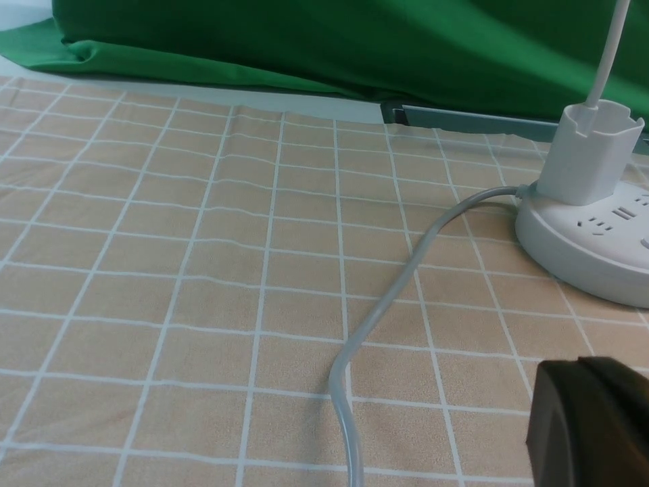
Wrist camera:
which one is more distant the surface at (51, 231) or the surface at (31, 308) The surface at (51, 231).
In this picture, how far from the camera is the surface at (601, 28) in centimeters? 54.2 cm.
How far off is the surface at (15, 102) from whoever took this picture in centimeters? 47.7 cm.
